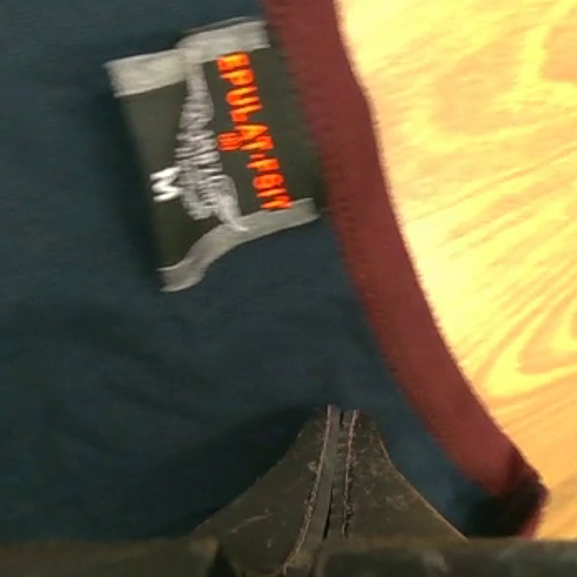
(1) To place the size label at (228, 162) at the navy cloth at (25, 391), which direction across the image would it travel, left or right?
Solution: Left
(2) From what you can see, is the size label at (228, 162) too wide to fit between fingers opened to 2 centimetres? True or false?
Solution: True
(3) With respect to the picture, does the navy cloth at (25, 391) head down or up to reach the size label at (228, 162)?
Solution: Up
